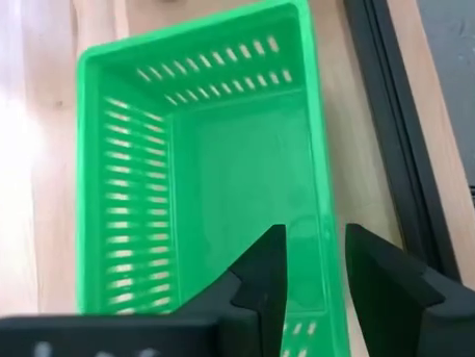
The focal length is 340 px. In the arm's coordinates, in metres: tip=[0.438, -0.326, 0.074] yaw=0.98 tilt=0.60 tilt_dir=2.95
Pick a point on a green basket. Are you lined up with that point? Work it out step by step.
Green basket: pixel (194, 177)
Where the gripper would land if it went straight down: (319, 245)
Gap right in the picture ≈ -0.079 m
Gap up in the picture ≈ 0.039 m
Picture right, in the arm's axes = (cos(yaw), sin(yaw)) = (cos(0.98), sin(0.98)) = (0.557, 0.830)
Picture up, in the arm's axes = (-sin(yaw), cos(yaw)) = (-0.830, 0.557)
Move = gap right × picture right + gap up × picture up = -0.079 × (0.557, 0.830) + 0.039 × (-0.830, 0.557) = (-0.076, -0.044) m
Target = tip + move = (0.438, -0.326) + (-0.076, -0.044) = (0.362, -0.370) m
Length of the move = √((-0.076)² + (-0.044)²) = 0.088 m
Lined up (within 0.02 m)? 0.088 ≥ 0.02, so no
